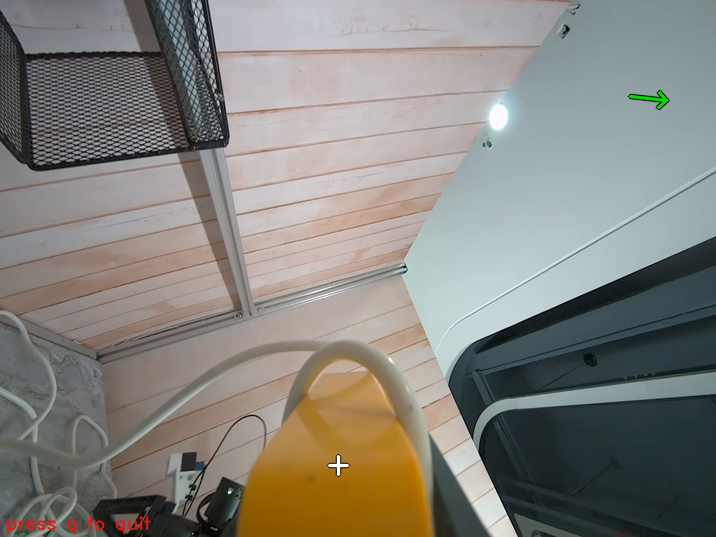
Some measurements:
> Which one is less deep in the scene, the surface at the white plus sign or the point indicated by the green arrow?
surface at the white plus sign
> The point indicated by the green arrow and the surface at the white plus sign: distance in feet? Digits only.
5.3
